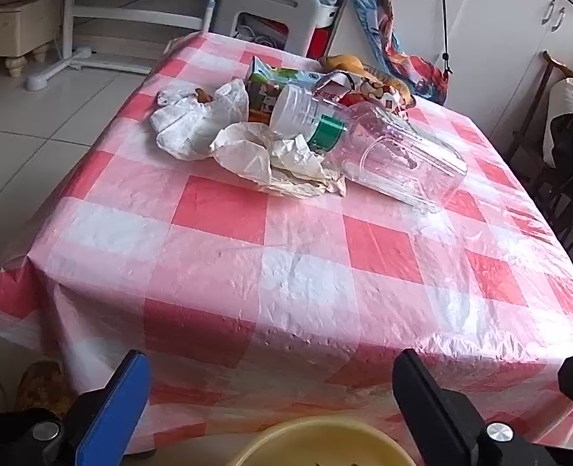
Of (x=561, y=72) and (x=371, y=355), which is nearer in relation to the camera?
(x=371, y=355)

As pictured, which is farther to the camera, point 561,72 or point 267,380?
point 561,72

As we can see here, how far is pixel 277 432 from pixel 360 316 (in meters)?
0.171

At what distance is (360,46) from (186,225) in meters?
1.256

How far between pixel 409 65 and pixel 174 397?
1.310 metres

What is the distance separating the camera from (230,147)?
231mm

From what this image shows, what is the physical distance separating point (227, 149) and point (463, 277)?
196 mm

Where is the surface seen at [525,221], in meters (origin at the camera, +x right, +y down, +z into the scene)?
(0.285, -0.018, 0.383)

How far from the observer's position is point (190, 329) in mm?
183

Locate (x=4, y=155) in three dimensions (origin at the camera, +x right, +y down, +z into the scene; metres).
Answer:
(-0.775, -0.229, 0.811)

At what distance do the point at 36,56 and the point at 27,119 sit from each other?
0.518m

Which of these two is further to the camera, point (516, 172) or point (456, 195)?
point (516, 172)

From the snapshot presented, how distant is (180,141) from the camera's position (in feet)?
0.873

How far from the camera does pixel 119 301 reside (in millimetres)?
172

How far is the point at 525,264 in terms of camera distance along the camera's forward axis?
1.022 ft

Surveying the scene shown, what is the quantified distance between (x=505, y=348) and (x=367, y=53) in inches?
49.63

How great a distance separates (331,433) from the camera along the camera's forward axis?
0.338 meters

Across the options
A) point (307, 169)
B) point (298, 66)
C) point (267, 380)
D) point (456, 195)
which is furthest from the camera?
point (298, 66)

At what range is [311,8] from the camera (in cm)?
107.7

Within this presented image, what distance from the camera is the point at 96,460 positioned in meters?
0.064

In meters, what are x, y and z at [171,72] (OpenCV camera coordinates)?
(-0.123, -0.178, 0.372)

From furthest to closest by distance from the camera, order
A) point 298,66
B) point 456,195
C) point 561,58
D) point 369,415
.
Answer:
point 561,58 > point 298,66 > point 456,195 > point 369,415

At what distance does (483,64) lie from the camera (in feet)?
4.059
